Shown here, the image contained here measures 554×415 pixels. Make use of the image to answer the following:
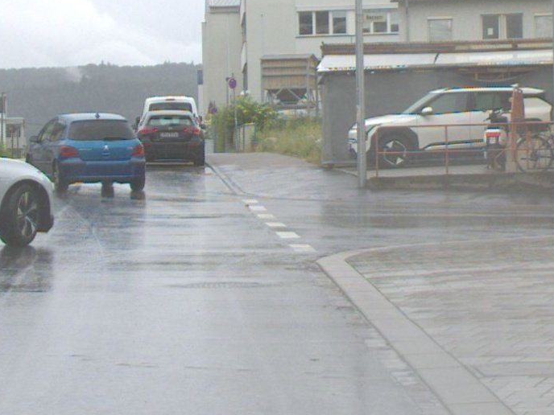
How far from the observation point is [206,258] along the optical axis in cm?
7070

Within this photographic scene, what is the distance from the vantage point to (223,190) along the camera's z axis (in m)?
70.6

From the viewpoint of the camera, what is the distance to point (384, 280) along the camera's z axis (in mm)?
24797

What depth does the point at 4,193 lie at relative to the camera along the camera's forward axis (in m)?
32.4

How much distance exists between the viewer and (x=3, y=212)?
32484mm

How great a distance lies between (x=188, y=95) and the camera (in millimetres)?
77040

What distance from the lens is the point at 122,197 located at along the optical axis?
171 ft

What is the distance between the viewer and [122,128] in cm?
5228

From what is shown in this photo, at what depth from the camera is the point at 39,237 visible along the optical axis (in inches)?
1298
